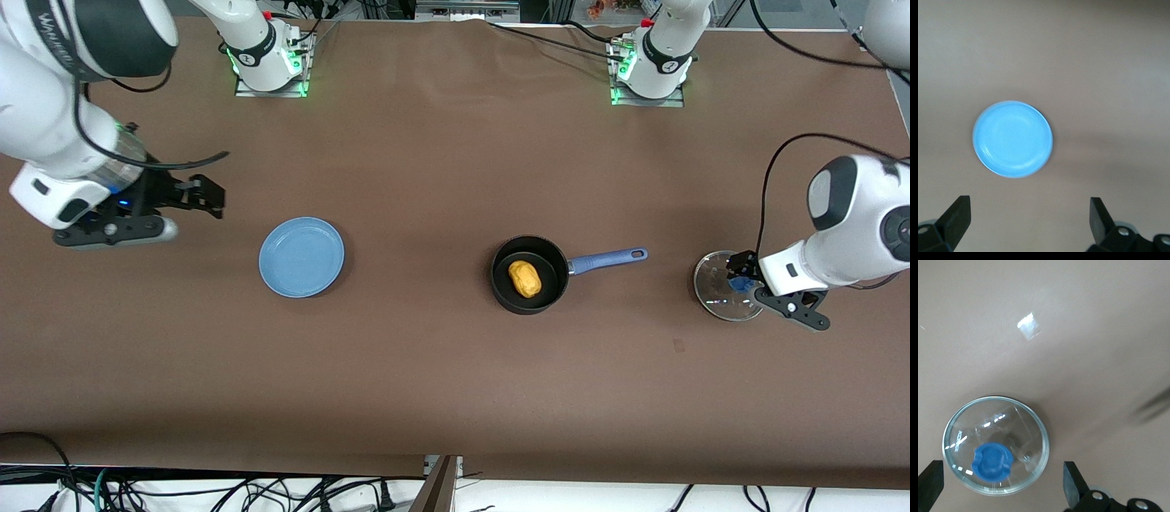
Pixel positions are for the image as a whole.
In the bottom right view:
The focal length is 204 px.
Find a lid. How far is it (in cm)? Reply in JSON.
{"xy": [996, 452], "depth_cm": 27.5}
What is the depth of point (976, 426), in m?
0.326
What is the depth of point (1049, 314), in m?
0.297
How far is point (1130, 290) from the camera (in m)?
0.290
